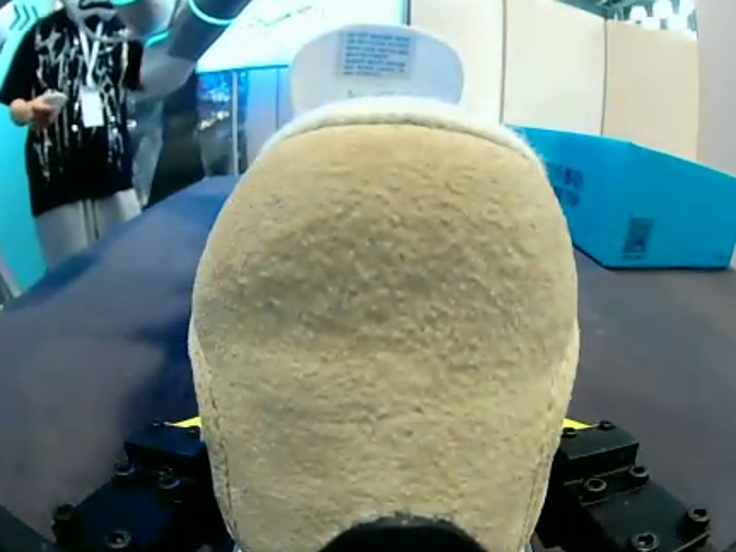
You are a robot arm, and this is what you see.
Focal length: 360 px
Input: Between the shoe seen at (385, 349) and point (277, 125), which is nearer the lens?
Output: The shoe seen at (385, 349).
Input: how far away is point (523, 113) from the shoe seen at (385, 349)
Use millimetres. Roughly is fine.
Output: 2350 mm.
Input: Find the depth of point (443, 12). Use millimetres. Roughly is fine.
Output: 1550 mm.
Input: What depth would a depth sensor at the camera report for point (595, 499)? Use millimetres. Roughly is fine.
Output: 52 mm.
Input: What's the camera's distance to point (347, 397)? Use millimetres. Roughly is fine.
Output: 51 mm.
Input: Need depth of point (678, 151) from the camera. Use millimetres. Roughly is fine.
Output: 1271 mm.
